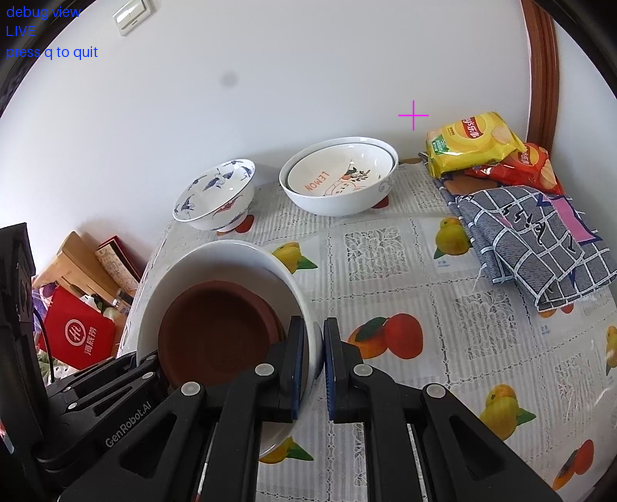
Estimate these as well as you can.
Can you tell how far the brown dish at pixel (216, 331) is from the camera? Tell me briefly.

Roughly 13.1 cm from the viewpoint.

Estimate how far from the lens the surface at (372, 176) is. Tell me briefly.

Depth: 39.2 cm.

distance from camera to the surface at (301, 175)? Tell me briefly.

Maybe 41.2 cm.

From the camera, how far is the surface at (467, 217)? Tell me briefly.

That's 27.2 cm.

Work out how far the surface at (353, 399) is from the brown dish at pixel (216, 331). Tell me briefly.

I get 9.5 cm.

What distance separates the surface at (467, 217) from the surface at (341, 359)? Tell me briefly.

Around 29.0 cm, point to point.

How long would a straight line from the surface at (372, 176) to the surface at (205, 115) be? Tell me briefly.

35.9 cm

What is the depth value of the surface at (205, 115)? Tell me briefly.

Estimated at 38.1 cm.

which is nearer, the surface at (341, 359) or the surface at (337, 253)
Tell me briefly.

It's the surface at (341, 359).

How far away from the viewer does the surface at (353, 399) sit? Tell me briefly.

6.9 cm from the camera.

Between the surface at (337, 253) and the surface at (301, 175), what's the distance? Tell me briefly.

17.6 cm or so.

